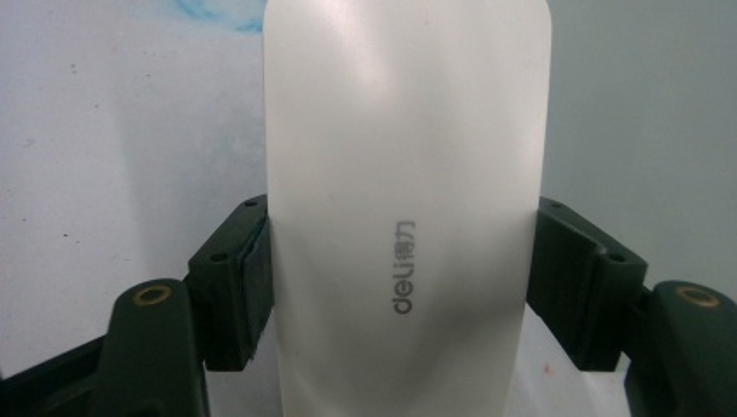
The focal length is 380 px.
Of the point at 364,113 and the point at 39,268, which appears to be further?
the point at 39,268

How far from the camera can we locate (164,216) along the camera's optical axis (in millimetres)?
138

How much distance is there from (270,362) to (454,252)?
8.3cm

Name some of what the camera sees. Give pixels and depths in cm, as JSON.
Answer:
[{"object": "white eraser", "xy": [404, 216], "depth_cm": 8.3}]

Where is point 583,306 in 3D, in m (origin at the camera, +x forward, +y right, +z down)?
(0.073, 0.042, 0.019)

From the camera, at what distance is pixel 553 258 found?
83 mm

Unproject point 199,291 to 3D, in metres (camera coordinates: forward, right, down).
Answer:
(0.067, -0.030, 0.015)

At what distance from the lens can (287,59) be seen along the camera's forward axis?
0.078 m

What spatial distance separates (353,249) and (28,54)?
0.154 meters

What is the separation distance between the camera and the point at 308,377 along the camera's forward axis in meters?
0.093

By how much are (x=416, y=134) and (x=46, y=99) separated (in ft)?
0.472

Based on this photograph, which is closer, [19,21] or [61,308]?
[61,308]

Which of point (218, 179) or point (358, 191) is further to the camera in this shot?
point (218, 179)

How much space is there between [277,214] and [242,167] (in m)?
0.078

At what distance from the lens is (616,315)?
70 millimetres

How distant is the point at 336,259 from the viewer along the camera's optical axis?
8.5 cm

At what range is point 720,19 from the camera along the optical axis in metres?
0.156

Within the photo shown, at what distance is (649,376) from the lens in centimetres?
6.3
